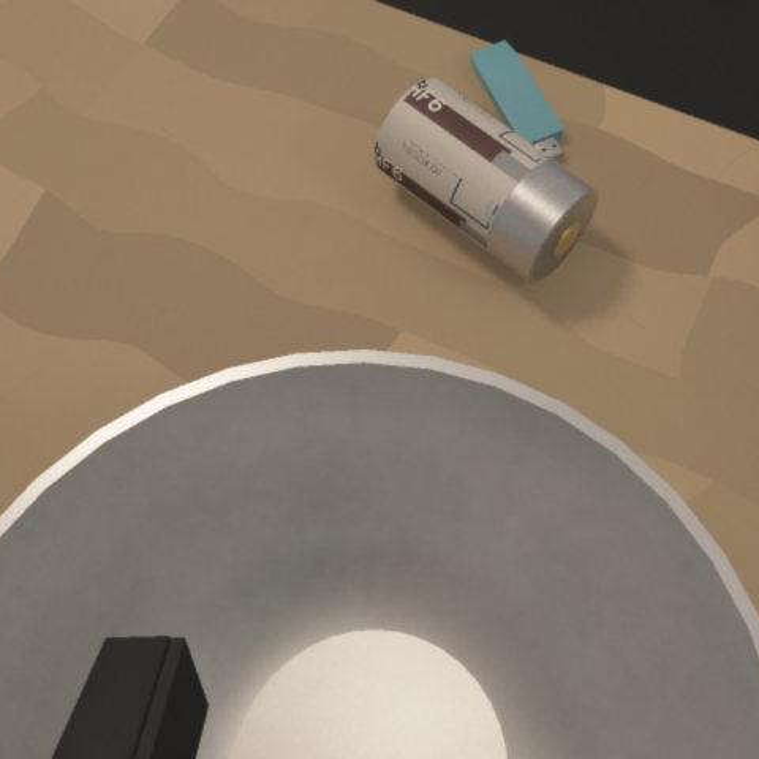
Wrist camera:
Input: Is the closest approach of the TCP's axis to the plug at [517, 97] within 3 cm? Answer in JSON.
Output: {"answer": true}
Input: I need to line up with the point at [668, 206]. How far sideways (centimeters)? Answer in JSON. Count right as positive.
Output: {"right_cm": 6.3}
Input: Depth to the battery at [484, 179], please. (in centimeters) Answer in JSON.
Output: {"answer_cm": 25.5}
Input: Under 3 cm from my fingertips to the point at [680, 505]? Answer in JSON.
Output: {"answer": false}
Input: What is the depth value of the plug at [517, 97] (centimeters)? Answer in JSON.
Output: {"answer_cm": 29.8}
